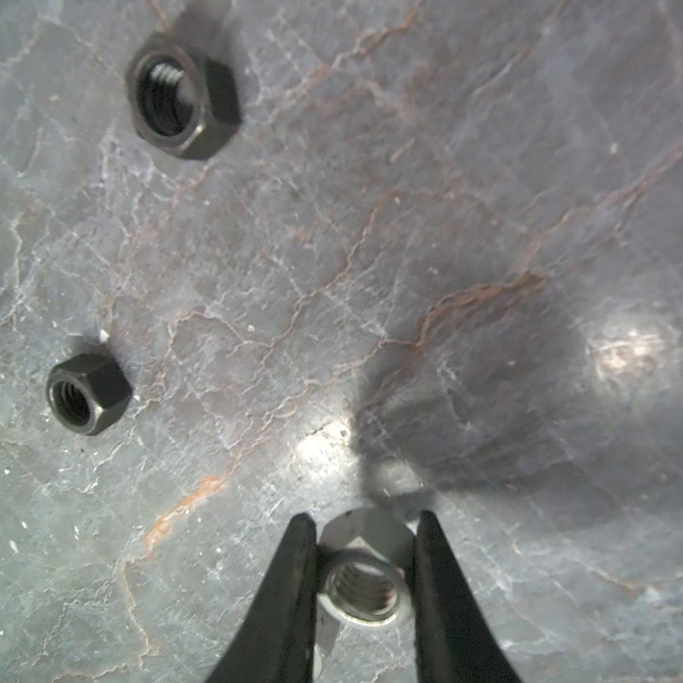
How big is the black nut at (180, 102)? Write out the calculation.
Physical size ≈ 2.0 cm
Opposite edges: (158, 147), (204, 55)
Apparent size = √((204 − 158)² + (147 − 55)²) = 103 px
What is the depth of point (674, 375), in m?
0.083
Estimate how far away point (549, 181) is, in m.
0.079
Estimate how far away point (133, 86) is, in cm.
8.5
